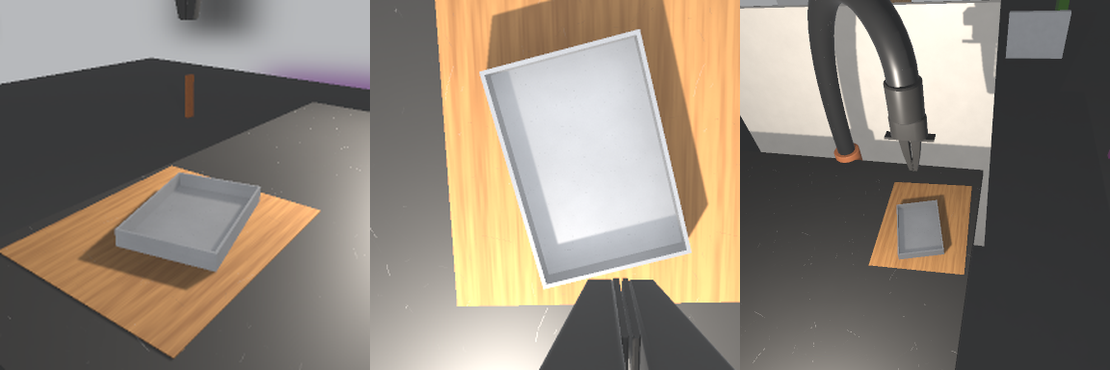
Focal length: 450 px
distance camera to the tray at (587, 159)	14 in.
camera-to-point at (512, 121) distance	14 in.
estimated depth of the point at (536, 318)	15 in.
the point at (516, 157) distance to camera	14 in.
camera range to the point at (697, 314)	15 in.
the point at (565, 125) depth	14 in.
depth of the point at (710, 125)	13 in.
